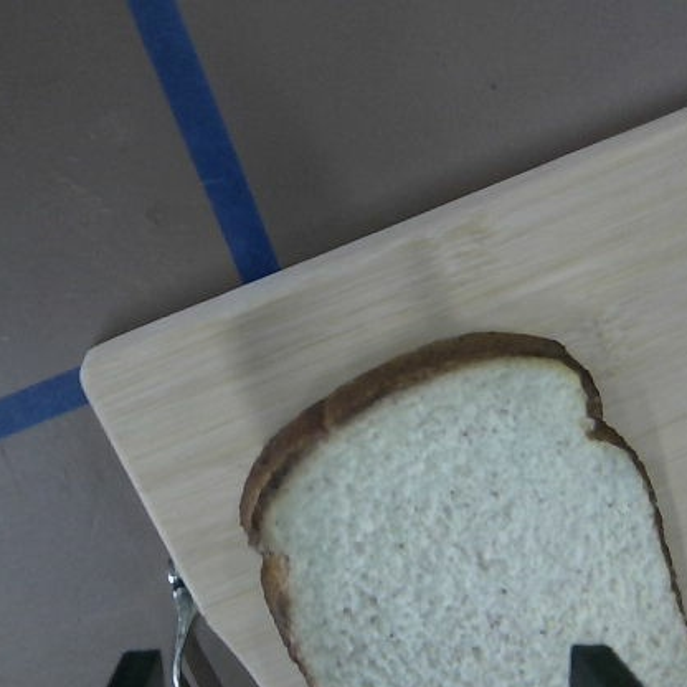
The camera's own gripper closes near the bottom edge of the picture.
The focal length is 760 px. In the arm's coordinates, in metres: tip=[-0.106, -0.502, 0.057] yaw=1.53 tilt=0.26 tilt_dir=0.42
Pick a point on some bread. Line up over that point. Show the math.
Bread: pixel (451, 519)
Where the gripper would land: (336, 581)
Offset right in the picture ≈ 0.029 m
Offset up in the picture ≈ 0.016 m
Picture right, in the arm's axes = (cos(yaw), sin(yaw)) = (cos(1.53), sin(1.53)) = (0.041, 0.999)
Picture up, in the arm's axes = (-sin(yaw), cos(yaw)) = (-0.999, 0.041)
Move = offset right × picture right + offset up × picture up = 0.029 × (0.041, 0.999) + 0.016 × (-0.999, 0.041) = (-0.015, 0.030) m
Target = tip + move = (-0.106, -0.502) + (-0.015, 0.030) = (-0.121, -0.472) m
Length of the move = √((-0.015)² + 0.030²) = 0.034 m
Lined up already (within 0.02 m)? 0.034 ≥ 0.02, so no
